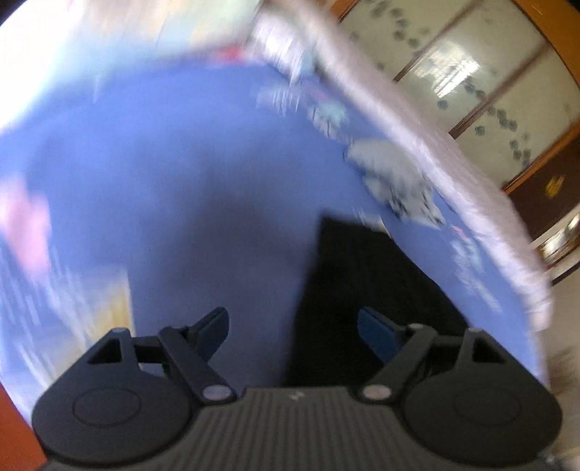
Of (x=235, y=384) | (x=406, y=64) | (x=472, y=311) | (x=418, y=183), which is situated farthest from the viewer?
(x=406, y=64)

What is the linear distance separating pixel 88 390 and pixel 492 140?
2.606 meters

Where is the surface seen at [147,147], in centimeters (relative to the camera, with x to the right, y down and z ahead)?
(-16.0, -11.0, 24.2)

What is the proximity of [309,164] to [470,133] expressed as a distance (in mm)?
2168

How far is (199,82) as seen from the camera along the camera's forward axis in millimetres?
358

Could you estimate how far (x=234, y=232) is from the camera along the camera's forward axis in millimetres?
265

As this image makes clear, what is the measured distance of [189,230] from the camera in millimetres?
232

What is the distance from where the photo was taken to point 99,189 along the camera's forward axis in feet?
0.616

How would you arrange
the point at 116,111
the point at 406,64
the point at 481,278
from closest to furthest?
the point at 116,111
the point at 481,278
the point at 406,64

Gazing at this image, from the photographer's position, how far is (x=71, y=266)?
0.147m

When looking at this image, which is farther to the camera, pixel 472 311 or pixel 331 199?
pixel 472 311

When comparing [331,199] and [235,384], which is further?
[331,199]

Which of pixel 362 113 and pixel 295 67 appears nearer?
pixel 295 67

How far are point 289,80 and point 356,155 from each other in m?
0.299

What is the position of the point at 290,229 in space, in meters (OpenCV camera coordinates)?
(-0.008, -0.025, 0.319)

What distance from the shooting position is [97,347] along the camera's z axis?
7.2 centimetres

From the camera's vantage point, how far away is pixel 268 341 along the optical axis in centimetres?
22.8

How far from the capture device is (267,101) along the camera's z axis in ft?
1.496

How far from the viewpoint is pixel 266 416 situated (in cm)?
5.1

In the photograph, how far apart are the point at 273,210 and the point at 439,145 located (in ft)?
3.677

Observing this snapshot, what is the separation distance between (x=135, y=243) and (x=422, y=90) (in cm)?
234.0

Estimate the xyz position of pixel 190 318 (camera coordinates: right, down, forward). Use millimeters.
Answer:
(-83, 53, 195)

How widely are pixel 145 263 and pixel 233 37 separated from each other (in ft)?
1.650
